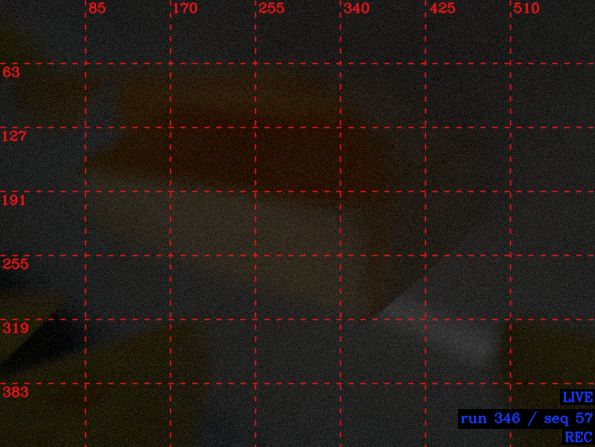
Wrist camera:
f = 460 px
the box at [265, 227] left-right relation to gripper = Left.
